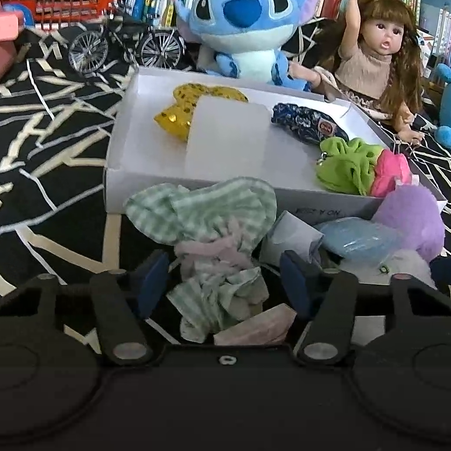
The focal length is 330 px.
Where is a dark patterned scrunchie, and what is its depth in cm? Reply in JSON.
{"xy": [308, 121], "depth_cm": 34.7}
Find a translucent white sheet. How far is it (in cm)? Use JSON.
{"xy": [229, 134], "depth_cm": 23.5}
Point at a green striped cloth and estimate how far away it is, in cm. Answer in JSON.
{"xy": [203, 235], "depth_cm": 15.6}
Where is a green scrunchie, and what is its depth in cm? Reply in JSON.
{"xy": [347, 165], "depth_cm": 25.7}
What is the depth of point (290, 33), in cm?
41.0
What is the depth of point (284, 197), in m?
0.224
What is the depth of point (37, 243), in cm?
17.5
